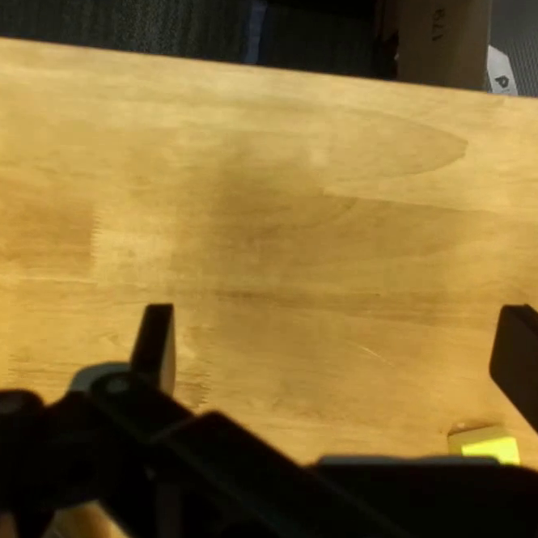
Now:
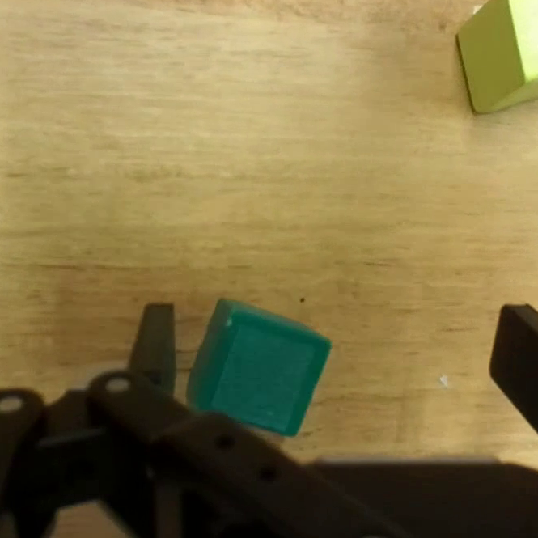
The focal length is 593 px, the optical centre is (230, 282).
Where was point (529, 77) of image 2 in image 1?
hidden
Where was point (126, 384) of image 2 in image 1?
on the gripper
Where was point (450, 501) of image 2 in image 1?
on the gripper
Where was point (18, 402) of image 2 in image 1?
on the gripper
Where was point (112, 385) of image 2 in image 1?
on the gripper
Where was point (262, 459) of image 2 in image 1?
on the gripper
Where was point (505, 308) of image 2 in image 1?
on the gripper
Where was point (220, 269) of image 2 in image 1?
out of view
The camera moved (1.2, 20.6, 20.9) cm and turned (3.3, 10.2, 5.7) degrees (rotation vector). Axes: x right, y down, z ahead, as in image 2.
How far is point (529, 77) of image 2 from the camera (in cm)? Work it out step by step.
Match in image 1: hidden, so can't triangulate
Depth ≈ 17.7 cm
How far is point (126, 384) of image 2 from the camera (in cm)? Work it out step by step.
Match in image 1: it moves with the camera, so can't triangulate
Depth ≈ 11.4 cm
